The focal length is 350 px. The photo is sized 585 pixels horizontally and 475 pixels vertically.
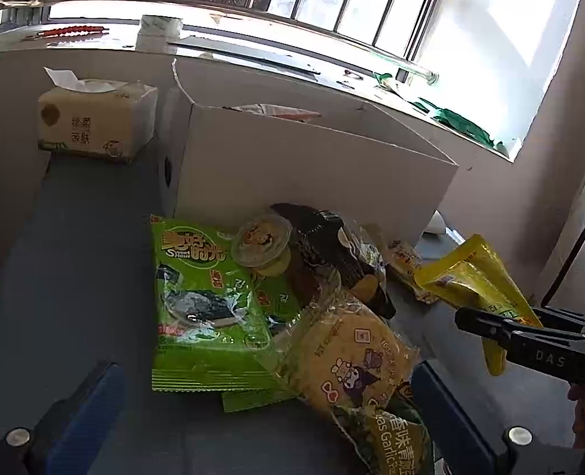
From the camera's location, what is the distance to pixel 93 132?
1.105ft

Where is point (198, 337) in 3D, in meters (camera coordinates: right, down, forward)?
(-0.050, 0.053, 0.174)

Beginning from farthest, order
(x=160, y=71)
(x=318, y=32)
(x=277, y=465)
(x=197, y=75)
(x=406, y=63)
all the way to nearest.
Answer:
1. (x=406, y=63)
2. (x=318, y=32)
3. (x=160, y=71)
4. (x=197, y=75)
5. (x=277, y=465)

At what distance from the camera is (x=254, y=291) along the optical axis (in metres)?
0.231

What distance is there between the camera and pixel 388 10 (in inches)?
32.71

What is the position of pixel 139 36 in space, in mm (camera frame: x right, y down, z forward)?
(-293, -406, 555)

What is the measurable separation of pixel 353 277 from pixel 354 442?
0.361 feet

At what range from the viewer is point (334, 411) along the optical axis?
178 millimetres

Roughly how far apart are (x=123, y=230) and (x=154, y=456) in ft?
0.644

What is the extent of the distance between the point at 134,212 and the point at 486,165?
73.0 cm

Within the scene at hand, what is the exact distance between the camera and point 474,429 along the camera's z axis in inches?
2.74

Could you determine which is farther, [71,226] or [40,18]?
[40,18]

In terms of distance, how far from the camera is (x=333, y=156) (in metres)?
0.288

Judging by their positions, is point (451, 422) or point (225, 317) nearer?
point (451, 422)

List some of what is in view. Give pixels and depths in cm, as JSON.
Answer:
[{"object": "cartoon noodle pack", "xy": [345, 355], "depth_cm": 20.1}]

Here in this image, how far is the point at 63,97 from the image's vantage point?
30.6 centimetres

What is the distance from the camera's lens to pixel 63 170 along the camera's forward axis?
32.3 centimetres

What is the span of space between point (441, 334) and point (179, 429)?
245mm
